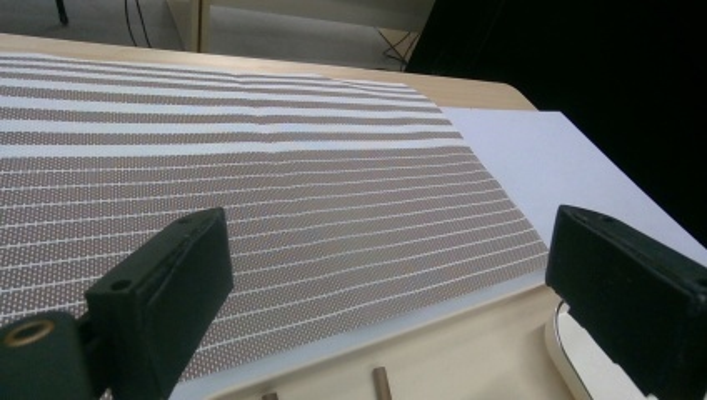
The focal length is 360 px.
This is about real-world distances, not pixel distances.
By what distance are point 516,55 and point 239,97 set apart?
1.331 m

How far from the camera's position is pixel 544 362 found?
0.244m

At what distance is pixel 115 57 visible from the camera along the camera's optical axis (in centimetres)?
32.9

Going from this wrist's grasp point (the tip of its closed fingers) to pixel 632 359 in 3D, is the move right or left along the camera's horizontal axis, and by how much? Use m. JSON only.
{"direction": "right", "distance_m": 0.044}

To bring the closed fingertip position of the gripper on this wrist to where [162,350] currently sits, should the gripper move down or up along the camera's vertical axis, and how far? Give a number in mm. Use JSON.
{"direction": "down", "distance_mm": 20}

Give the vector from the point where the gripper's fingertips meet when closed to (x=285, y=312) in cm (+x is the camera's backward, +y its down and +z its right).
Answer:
(-9.6, 5.9, -4.9)

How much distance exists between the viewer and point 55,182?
0.696ft

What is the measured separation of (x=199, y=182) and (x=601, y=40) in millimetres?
1347

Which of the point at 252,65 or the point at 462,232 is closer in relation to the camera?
the point at 462,232

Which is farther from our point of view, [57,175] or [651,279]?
[57,175]

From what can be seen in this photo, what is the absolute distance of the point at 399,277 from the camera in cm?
25.3

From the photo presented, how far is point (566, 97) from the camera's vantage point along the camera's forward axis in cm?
124.5

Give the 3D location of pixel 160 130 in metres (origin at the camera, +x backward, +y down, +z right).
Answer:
(-0.265, -0.050, -0.141)

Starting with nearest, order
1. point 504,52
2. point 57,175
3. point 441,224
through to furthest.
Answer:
point 57,175
point 441,224
point 504,52

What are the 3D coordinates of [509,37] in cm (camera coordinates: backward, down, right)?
(-134.7, -60.8, 59.0)

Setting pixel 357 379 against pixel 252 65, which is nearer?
pixel 357 379

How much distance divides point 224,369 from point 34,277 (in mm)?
104

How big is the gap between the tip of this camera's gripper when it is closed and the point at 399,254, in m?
0.159

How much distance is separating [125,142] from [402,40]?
7.014 feet

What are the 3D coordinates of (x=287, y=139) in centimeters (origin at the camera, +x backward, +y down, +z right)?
(-30.5, -5.1, -5.5)

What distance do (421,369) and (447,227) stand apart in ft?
0.412

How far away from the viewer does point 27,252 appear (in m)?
0.183

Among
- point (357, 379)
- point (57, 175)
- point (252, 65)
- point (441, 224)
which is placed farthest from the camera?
point (252, 65)

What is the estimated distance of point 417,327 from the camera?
0.717ft

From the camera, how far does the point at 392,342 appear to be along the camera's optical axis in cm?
21.1

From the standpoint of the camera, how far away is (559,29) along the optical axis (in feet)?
3.994

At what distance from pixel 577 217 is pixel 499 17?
1.533 m
